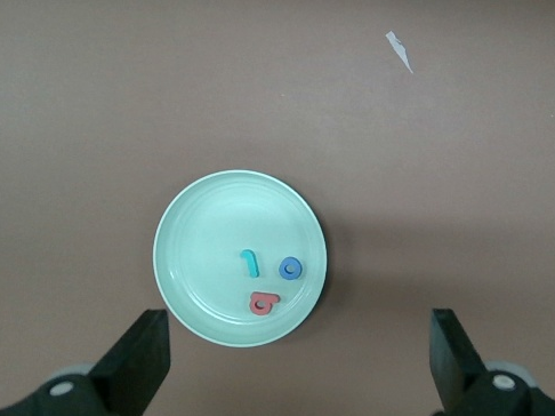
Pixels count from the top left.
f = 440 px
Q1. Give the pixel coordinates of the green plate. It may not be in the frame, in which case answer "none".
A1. (200, 238)

